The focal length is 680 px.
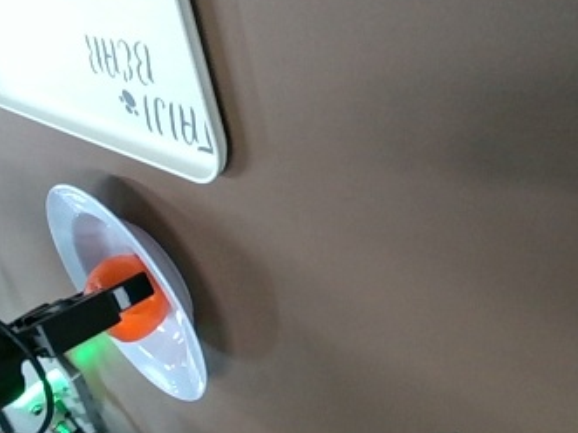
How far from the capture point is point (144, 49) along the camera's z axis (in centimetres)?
40.9

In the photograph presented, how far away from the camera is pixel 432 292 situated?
33.8 cm

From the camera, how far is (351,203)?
0.348 m

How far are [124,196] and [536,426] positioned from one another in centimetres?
36.1

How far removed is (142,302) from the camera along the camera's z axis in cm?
55.1

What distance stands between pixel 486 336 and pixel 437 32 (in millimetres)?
150

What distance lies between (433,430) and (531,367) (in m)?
0.109

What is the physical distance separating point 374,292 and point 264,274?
0.334 feet

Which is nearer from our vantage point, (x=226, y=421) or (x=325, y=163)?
(x=325, y=163)

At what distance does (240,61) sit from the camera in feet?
1.162

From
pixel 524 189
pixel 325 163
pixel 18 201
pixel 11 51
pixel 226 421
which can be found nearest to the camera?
pixel 524 189

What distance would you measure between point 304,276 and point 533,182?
0.186 meters

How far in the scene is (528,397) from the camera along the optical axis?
0.326m

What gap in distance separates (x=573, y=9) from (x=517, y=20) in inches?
0.78

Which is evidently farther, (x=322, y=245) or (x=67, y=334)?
(x=67, y=334)

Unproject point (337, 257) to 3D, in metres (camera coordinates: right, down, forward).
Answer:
(0.027, 0.023, 0.381)

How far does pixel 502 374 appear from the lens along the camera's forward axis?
33.2 centimetres

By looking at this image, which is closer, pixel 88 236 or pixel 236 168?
pixel 236 168

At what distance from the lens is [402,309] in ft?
1.194

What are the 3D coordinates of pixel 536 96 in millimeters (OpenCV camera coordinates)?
(88, -43, 240)

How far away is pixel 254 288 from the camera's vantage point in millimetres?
476

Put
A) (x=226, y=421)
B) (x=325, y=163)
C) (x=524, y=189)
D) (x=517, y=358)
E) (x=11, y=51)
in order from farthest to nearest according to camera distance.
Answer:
1. (x=226, y=421)
2. (x=11, y=51)
3. (x=325, y=163)
4. (x=517, y=358)
5. (x=524, y=189)

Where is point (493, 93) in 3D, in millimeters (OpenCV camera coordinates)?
(76, -46, 253)
